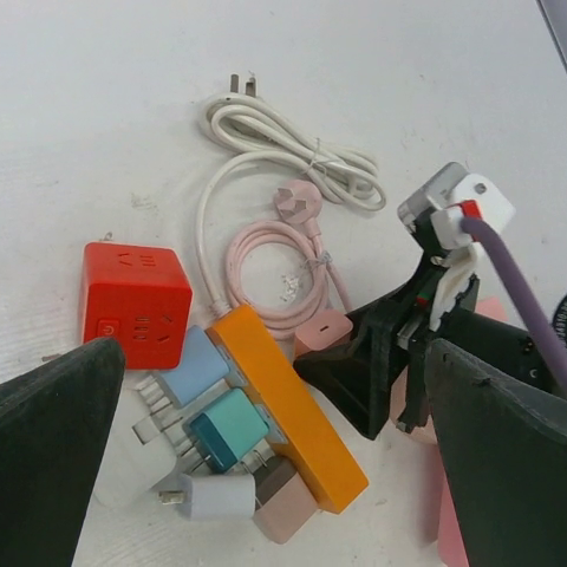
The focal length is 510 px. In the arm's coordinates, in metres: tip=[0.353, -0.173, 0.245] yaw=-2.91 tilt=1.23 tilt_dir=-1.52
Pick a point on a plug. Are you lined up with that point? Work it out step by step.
Plug: pixel (297, 195)
Spot straight below the gripper: (129, 403)
Offset right in the image ≈ 0.112 m
Offset up in the image ≈ 0.172 m
Image right, in the arm's axes = (cos(yaw), sin(yaw)) = (cos(-2.91), sin(-2.91)) = (-0.973, -0.230)
Image up, in the arm's axes = (-sin(yaw), cos(yaw)) = (0.230, -0.973)
Move = offset right * image right + offset up * image up = 0.112 * (-0.973, -0.230) + 0.172 * (0.230, -0.973) = (-0.069, -0.193) m
New position = tip + move = (0.353, -0.173) + (-0.069, -0.193) = (0.284, -0.366) m
Length of the move = sqrt((-0.069)^2 + (-0.193)^2) = 0.205 m
Lined up (within 0.02 m)? 0.205 >= 0.02, so no
